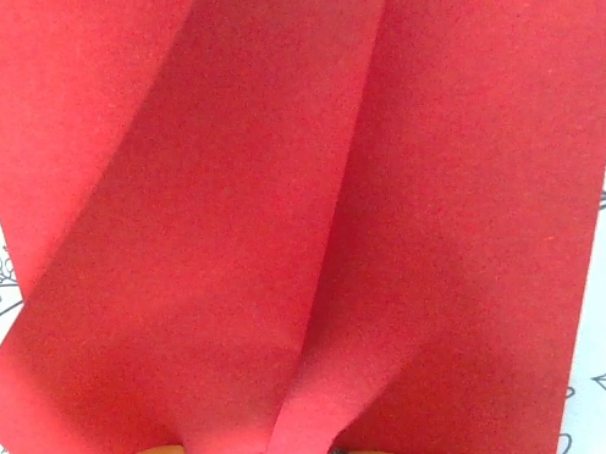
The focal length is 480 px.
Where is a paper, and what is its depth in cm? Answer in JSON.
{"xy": [275, 198], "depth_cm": 7.3}
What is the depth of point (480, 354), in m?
0.073
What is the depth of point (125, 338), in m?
0.088
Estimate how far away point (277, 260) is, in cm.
7.7
